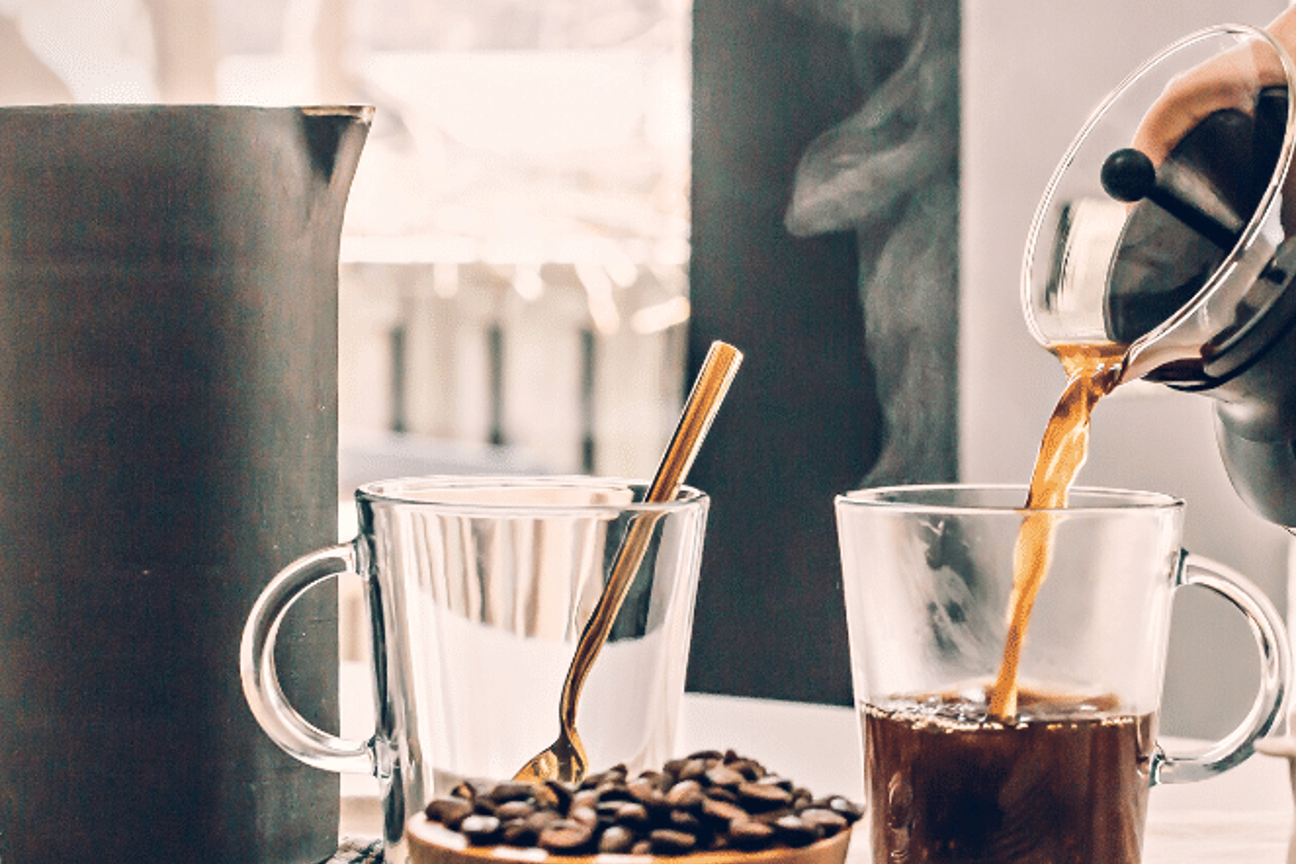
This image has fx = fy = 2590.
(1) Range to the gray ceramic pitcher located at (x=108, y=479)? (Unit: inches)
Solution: about 24.8 in
